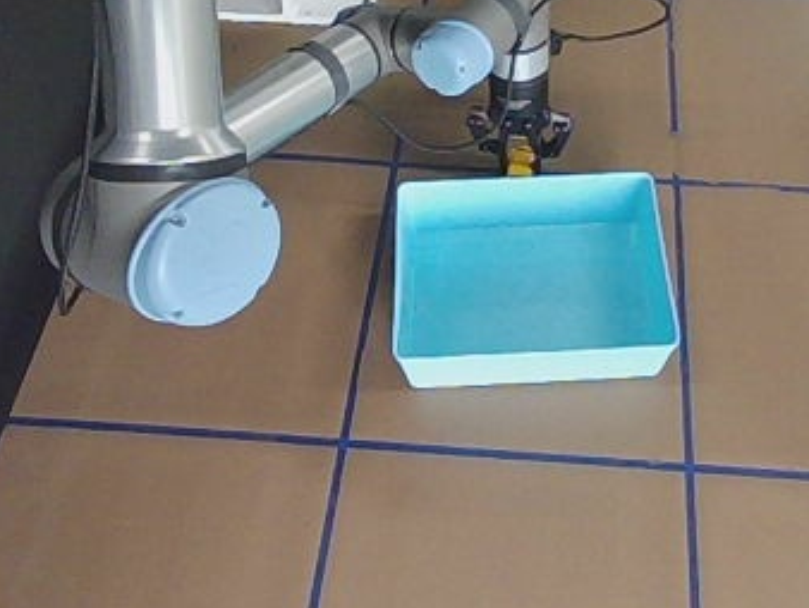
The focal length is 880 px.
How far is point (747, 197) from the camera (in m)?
1.22
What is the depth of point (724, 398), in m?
1.06
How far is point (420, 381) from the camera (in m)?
1.05
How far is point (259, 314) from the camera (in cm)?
112.0
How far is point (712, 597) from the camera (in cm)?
92.9
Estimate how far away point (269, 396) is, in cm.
105.7
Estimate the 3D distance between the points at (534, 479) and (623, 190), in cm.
37.9
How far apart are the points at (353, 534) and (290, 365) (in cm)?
22.1
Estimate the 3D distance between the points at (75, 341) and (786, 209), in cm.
94.0
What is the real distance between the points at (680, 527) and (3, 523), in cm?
74.6
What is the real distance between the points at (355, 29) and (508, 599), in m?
0.63
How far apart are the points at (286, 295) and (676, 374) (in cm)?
49.9
